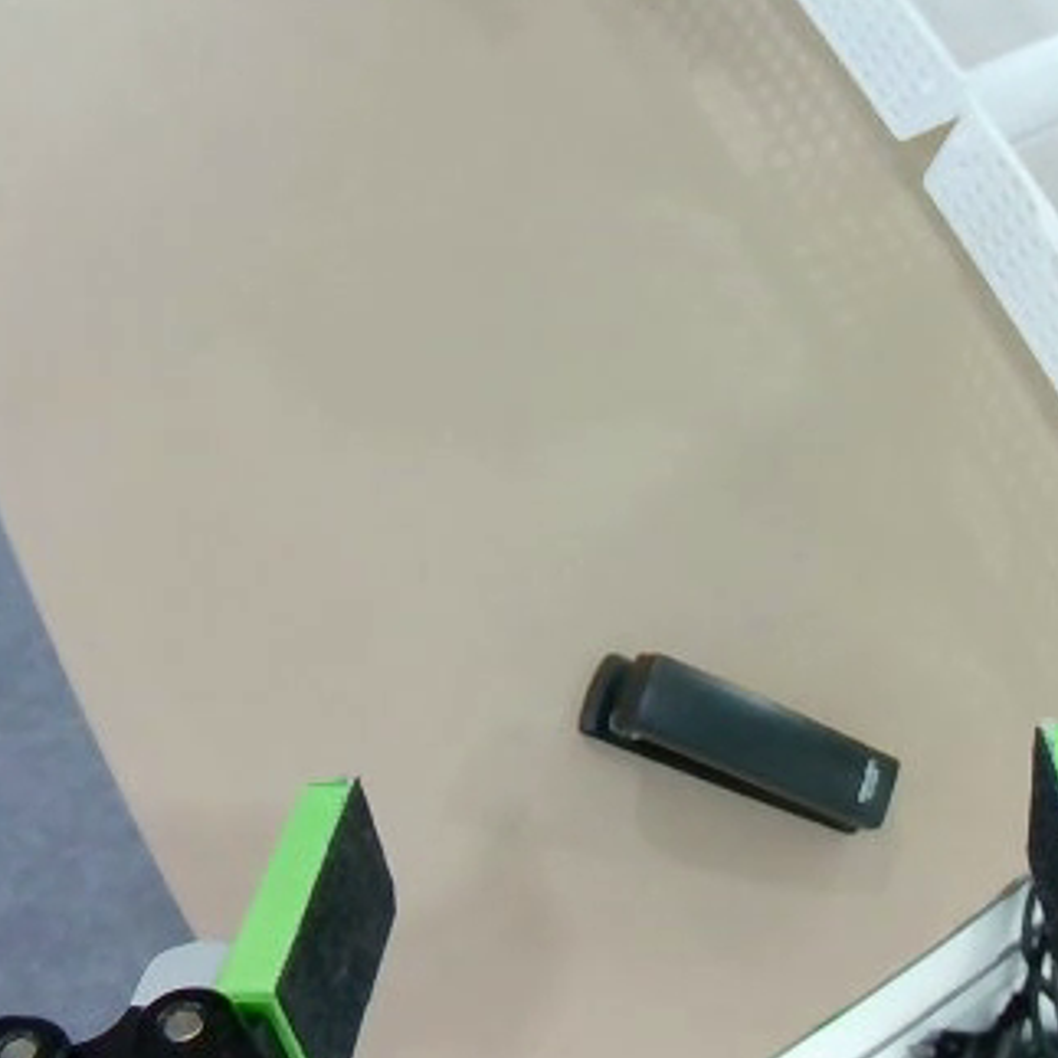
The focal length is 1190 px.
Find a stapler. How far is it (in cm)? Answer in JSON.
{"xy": [738, 748], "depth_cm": 41.1}
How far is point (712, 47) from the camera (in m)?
0.554
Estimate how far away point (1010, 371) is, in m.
0.533
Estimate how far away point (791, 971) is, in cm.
43.2
